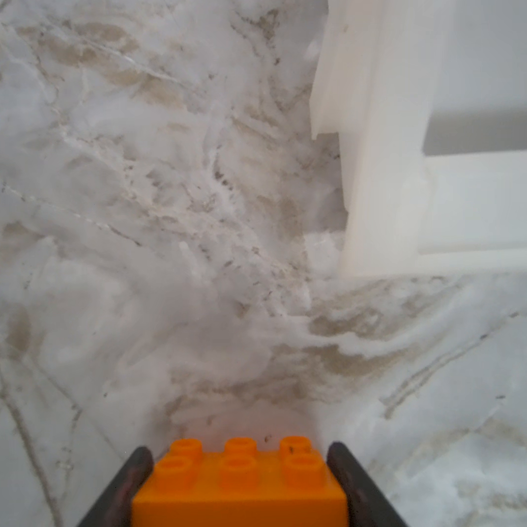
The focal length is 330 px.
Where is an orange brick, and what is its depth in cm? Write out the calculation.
Location: (243, 501)
Opposite edges: (134, 497), (345, 497)
Size in the image = 345 - 134 = 211 px
Real size: about 4.7 cm
Depth = focal length * real size / size in the image = 330 * 4.7 / 211 = 7.4 cm
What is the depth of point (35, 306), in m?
0.114
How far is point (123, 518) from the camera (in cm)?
7.1
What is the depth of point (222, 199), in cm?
11.7
